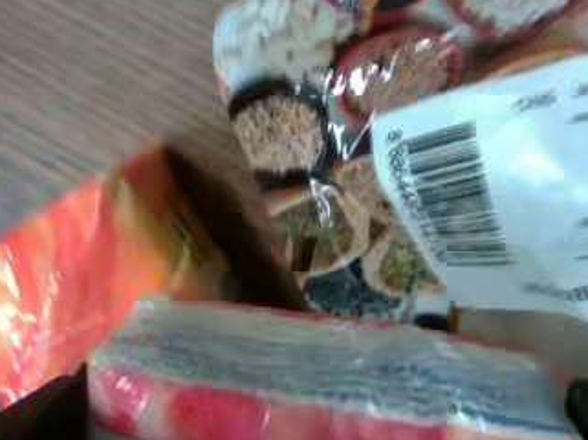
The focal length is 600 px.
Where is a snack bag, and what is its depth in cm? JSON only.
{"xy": [279, 417], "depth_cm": 7.5}
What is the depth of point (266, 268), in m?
0.129
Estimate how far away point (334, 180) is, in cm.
10.4
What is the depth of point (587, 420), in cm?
8.2
